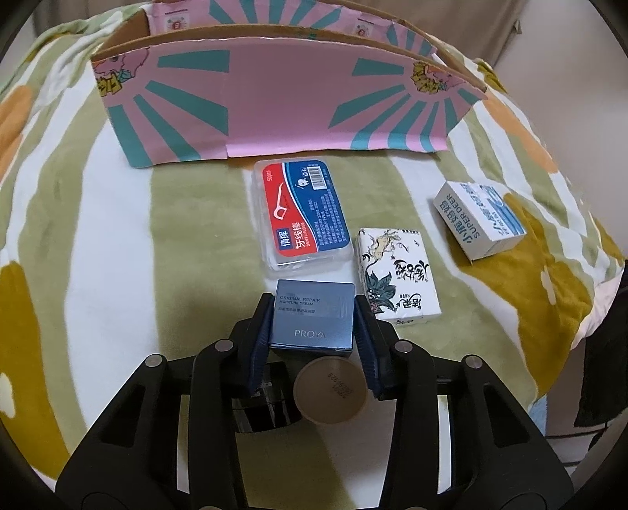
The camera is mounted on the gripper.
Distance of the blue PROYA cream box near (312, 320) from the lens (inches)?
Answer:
4.0 inches.
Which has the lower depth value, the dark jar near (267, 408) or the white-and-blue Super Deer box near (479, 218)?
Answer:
That's the dark jar.
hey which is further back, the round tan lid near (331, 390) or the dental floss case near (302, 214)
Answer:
The dental floss case, by depth.
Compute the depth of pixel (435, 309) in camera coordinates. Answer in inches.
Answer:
Approximately 5.1 inches.
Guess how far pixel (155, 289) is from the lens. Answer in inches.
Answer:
That's 4.8 inches.
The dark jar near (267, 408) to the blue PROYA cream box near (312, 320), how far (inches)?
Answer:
Close to 1.8 inches.
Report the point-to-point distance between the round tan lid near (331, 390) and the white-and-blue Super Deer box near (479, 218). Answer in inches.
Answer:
It's about 6.2 inches.
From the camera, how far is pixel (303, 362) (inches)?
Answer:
4.2 inches from the camera.
